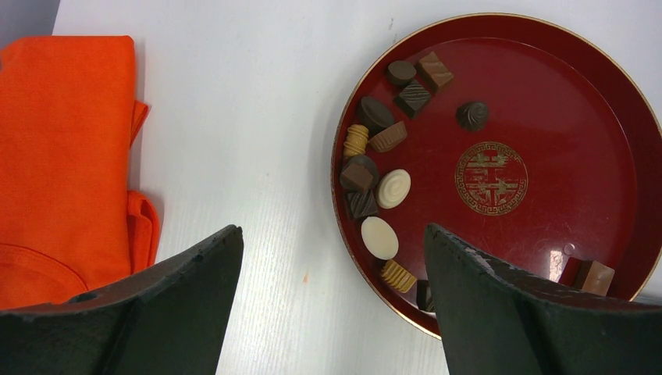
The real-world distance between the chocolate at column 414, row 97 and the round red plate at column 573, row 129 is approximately 0.16 m.
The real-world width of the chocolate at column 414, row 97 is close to 0.03 m.
